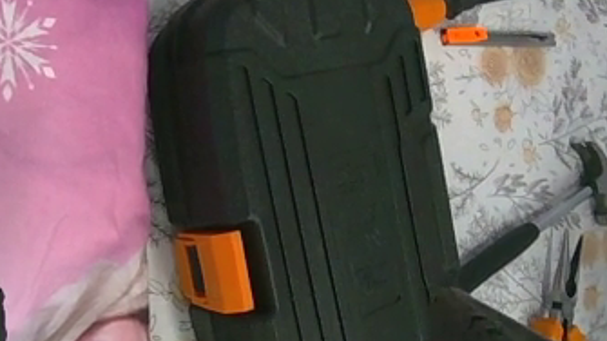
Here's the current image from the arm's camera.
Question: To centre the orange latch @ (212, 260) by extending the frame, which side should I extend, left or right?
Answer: left

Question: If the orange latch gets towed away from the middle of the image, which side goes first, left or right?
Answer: left

